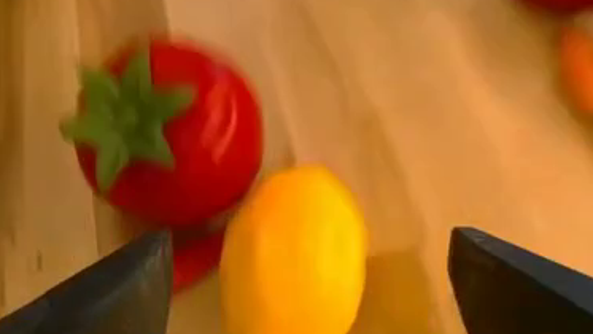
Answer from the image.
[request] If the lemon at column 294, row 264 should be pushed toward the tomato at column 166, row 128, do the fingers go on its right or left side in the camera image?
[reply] Right
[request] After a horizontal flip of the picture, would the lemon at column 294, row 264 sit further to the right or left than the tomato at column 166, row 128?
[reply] Left
